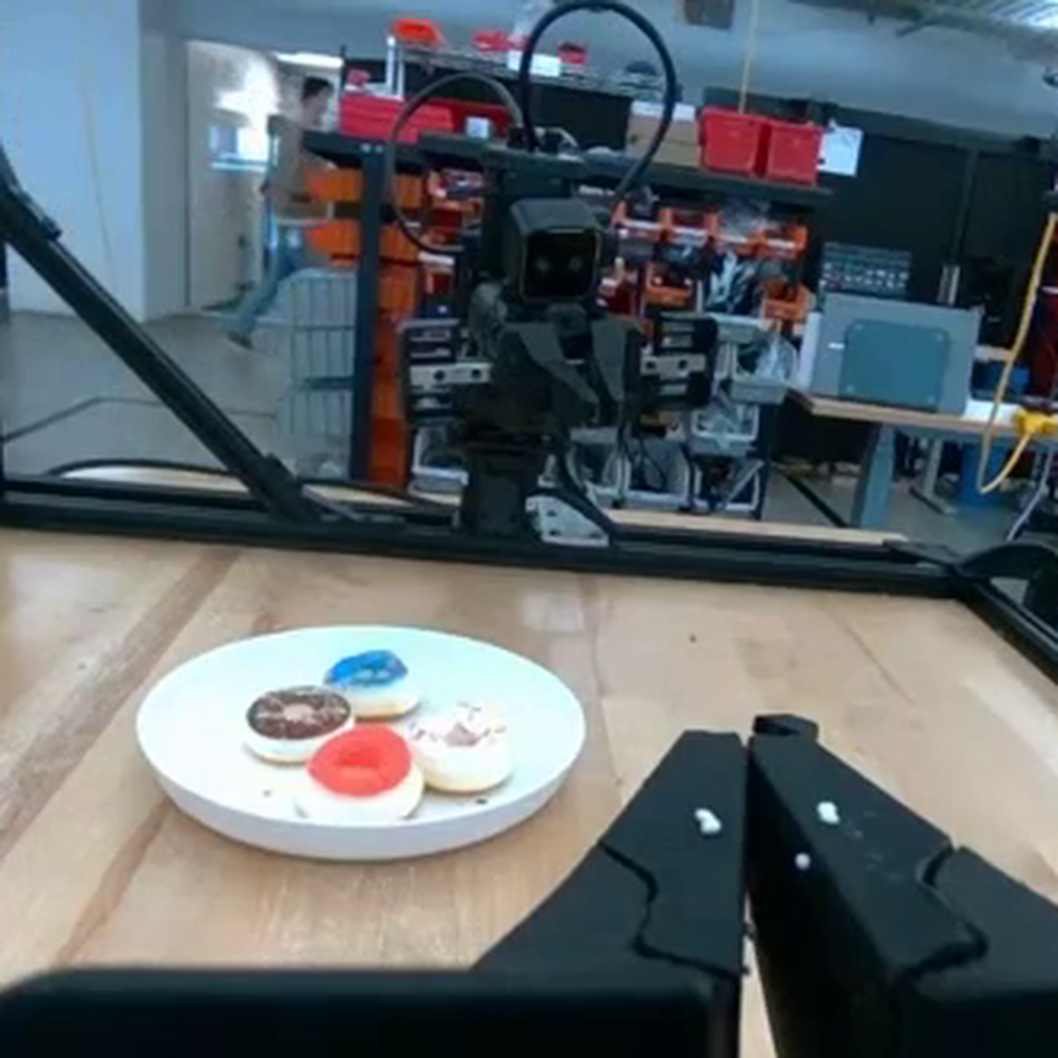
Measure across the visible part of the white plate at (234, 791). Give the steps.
Physical size ≈ 18.6 cm
Opposite edges: (141, 744), (581, 744)
Apparent size = 581 − 141 = 440 px
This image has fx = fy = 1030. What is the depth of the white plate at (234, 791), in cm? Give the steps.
Depth = focal length × physical size ÷ apparent size = 1030 × 18.6 ÷ 440 = 43.5 cm
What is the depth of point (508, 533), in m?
0.78
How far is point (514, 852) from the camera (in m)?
0.42
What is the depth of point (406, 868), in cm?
40.0
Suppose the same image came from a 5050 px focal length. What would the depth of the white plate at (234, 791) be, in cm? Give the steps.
Depth = focal length × physical size ÷ apparent size = 5050 × 18.6 ÷ 440 = 213.5 cm
